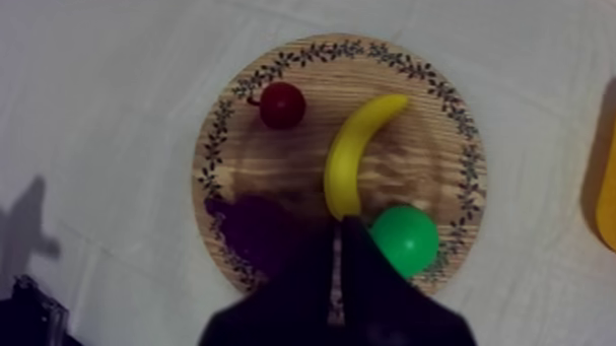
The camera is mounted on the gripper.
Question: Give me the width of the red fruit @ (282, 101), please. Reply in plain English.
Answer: The true width of the red fruit @ (282, 101) is 1.8 in.

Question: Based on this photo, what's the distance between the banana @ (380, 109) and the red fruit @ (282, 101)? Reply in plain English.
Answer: Taking depth into account, the banana @ (380, 109) and the red fruit @ (282, 101) are 3.7 in apart.

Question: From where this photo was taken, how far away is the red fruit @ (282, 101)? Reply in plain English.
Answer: Judging by eye, the red fruit @ (282, 101) is 14.6 in from the camera.

